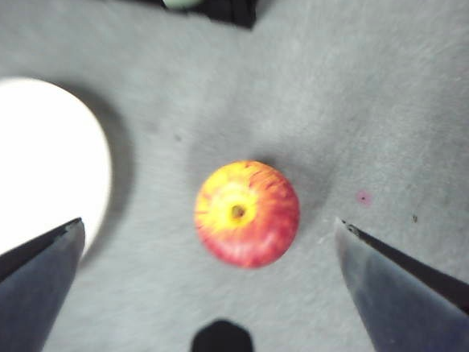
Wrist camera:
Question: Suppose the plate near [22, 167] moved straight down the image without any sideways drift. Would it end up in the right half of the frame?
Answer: no

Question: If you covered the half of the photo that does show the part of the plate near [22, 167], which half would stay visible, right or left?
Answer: right

